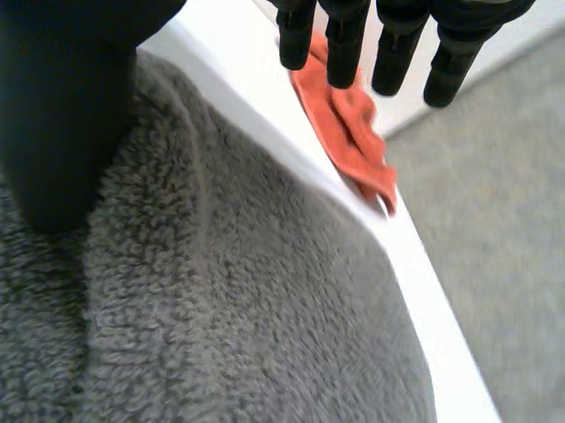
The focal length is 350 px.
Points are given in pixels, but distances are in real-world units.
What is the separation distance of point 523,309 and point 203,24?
0.63 metres

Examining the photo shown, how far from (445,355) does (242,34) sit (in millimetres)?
494

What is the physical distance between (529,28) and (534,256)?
1.602 ft

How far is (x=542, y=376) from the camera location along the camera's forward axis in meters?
0.52

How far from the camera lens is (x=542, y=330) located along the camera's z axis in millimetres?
537

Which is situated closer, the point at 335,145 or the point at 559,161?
the point at 335,145

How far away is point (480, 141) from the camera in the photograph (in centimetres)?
72.1

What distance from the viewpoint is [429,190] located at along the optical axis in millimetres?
754

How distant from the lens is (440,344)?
1.500 feet

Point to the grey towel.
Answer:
[248, 300]

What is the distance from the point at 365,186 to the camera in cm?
48.1

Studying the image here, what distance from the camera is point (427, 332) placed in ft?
1.43

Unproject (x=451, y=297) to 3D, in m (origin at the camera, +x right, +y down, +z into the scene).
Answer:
(0.318, 0.165, 0.640)

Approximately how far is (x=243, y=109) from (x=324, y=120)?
0.17m

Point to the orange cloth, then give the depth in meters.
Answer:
(346, 132), 0.499 meters

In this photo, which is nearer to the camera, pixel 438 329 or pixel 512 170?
pixel 438 329

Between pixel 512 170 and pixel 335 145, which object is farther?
pixel 512 170

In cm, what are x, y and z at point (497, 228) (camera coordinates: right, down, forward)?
(40.2, 3.7, 63.6)

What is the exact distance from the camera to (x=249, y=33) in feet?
1.54
